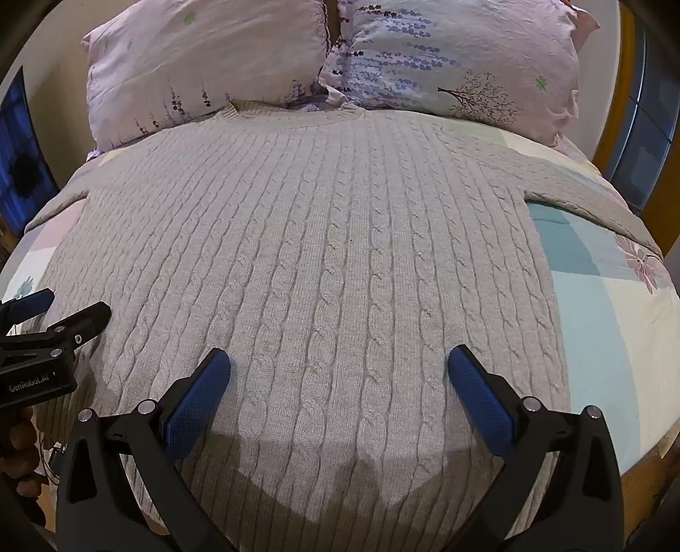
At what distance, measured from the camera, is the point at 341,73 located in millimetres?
345

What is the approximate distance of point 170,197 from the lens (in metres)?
0.200

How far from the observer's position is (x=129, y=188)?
21.9 cm

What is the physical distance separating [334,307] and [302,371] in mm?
37

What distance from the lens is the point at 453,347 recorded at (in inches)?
4.80

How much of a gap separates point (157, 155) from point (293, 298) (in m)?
0.308

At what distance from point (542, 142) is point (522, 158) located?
184mm

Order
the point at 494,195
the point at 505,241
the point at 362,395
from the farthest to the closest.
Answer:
the point at 494,195, the point at 505,241, the point at 362,395

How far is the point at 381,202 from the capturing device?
0.191 meters

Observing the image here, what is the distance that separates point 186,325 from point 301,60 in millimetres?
417

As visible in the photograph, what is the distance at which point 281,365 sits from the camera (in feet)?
0.382

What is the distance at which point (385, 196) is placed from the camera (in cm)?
19.6

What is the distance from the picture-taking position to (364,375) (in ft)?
0.374

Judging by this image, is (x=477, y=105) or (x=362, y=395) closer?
(x=362, y=395)

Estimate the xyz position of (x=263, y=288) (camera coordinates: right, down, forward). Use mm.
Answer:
(-41, 7, 142)

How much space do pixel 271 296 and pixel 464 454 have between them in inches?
4.95

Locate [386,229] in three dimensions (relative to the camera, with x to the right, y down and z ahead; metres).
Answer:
(0.032, -0.032, 0.173)

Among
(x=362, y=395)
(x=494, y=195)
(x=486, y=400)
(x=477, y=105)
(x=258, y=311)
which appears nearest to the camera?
(x=486, y=400)

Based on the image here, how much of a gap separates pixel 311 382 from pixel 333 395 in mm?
12

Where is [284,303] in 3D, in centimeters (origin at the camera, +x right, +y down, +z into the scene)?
(-2.8, 1.4, 13.7)

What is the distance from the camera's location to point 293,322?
0.428ft

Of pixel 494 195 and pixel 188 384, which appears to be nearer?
pixel 188 384
